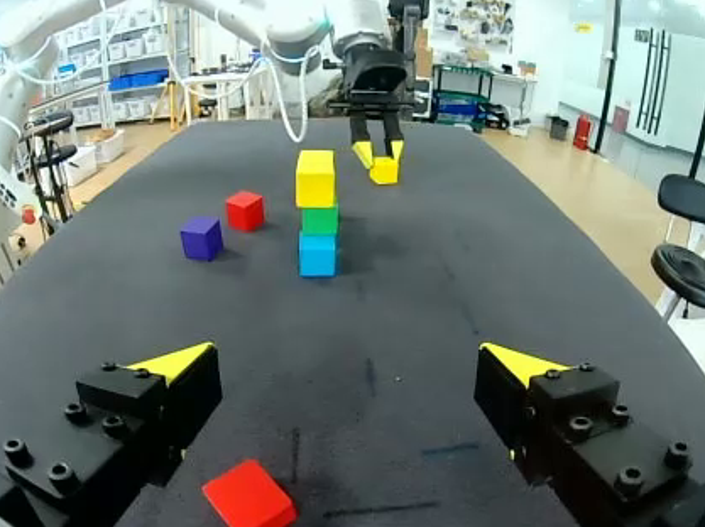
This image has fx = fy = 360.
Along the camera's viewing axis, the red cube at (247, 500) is 12 centimetres out.
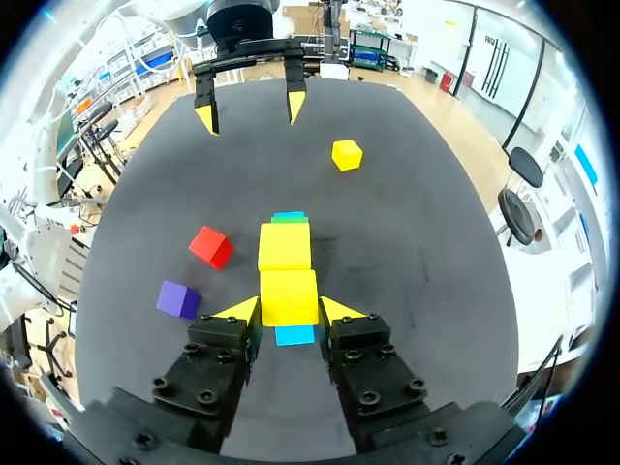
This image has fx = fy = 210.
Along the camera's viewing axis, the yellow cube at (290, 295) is 10 centimetres out.
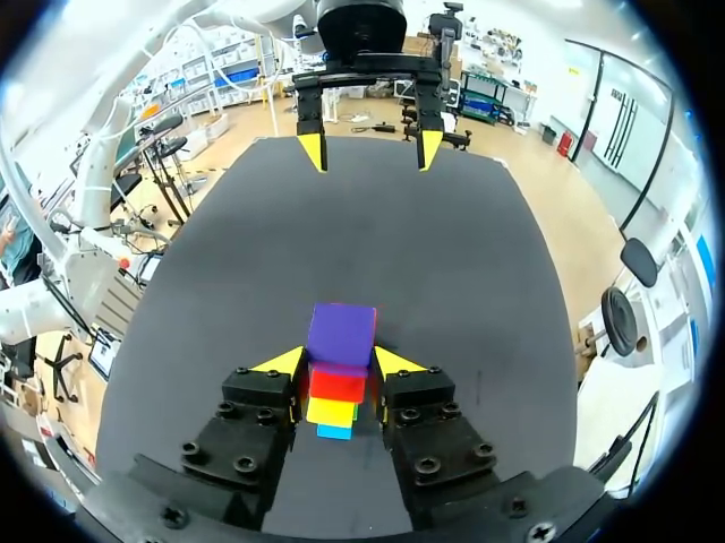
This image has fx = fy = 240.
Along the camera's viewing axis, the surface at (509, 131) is 274 centimetres out.
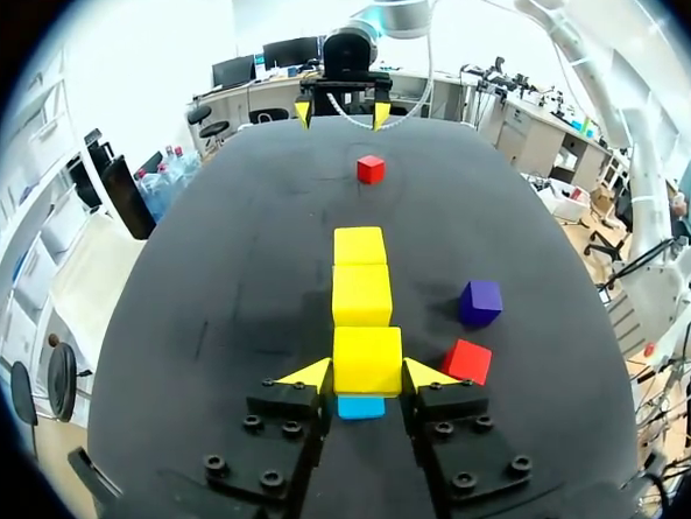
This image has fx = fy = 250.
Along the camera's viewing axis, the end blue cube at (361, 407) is 14 centimetres out.
